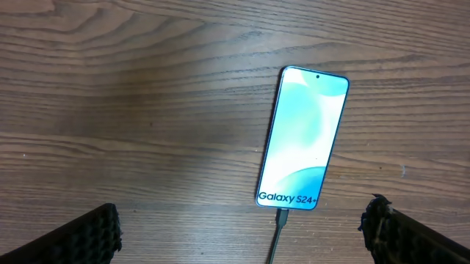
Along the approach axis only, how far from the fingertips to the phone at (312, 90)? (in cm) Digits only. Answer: 17.0
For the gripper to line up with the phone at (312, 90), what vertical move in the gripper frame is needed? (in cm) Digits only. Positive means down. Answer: -0.3
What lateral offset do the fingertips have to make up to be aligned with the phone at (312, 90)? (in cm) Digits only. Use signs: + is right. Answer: +8.0
